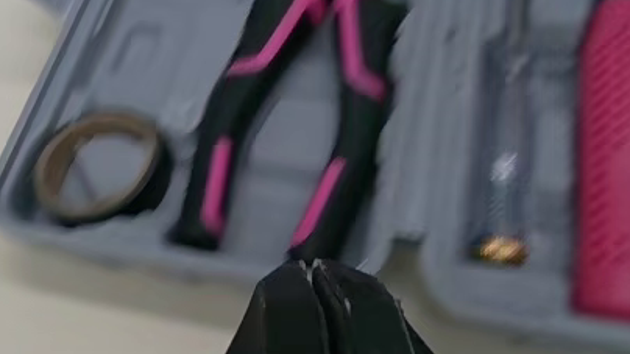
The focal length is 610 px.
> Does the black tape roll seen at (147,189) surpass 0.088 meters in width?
No.
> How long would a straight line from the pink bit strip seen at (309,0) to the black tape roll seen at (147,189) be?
Close to 7.9 centimeters.
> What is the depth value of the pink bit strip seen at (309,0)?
Depth: 19.5 centimeters.
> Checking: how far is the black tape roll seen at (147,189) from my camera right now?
It's 18.0 centimeters away.
